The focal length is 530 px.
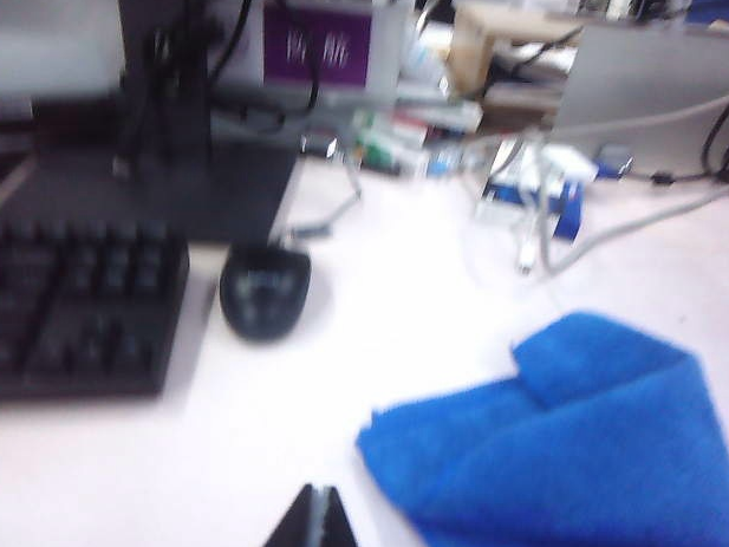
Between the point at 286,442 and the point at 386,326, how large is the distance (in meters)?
0.120

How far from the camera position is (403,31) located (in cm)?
57.2

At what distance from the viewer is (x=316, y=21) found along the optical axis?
55.5 centimetres

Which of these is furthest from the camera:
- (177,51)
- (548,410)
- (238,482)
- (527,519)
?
(177,51)

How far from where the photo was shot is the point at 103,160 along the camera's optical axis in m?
0.531

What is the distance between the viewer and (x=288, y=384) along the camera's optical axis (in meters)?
0.327

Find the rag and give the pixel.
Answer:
(574, 449)

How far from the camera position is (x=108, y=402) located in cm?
30.3

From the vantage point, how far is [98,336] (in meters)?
0.301

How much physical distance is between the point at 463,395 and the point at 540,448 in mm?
79

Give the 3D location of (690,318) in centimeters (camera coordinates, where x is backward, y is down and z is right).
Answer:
(-42.6, 3.6, 26.0)

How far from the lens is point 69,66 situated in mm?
576

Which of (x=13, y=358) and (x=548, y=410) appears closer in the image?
(x=13, y=358)

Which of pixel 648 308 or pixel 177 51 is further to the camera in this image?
pixel 177 51

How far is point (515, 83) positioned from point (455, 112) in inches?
3.66

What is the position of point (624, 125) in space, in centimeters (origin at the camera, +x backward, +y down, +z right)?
(-65.1, -17.9, 31.5)

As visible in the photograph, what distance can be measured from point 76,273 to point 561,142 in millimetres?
560

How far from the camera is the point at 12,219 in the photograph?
43.3 cm
